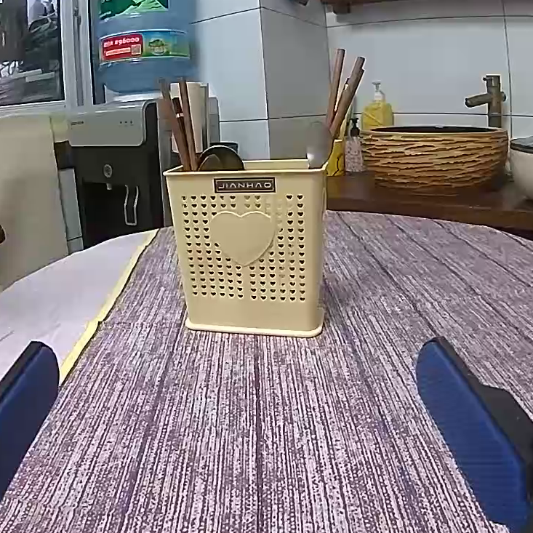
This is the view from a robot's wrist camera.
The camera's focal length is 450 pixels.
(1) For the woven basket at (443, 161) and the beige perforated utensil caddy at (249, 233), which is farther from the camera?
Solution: I'd go with the woven basket.
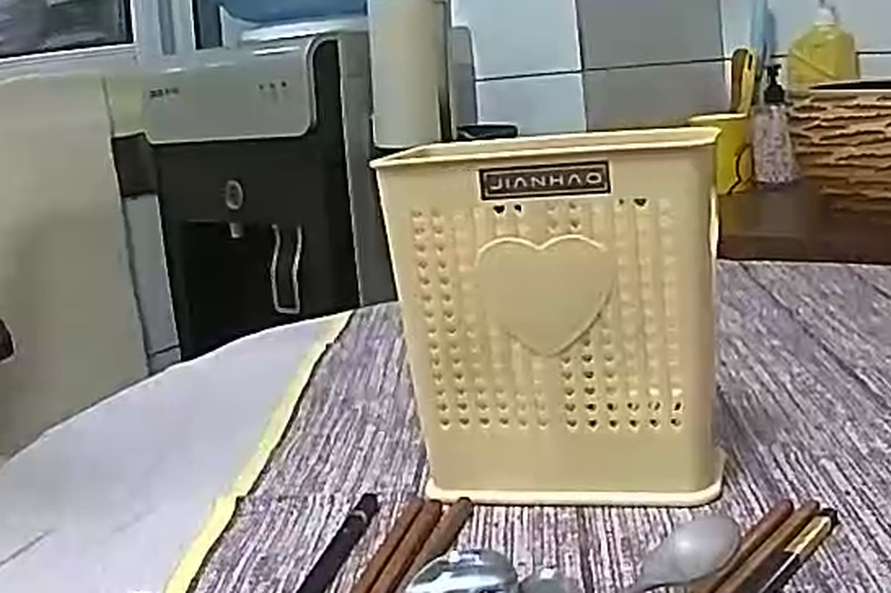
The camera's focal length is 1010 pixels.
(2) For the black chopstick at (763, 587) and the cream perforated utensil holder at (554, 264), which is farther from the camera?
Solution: I'd go with the cream perforated utensil holder.
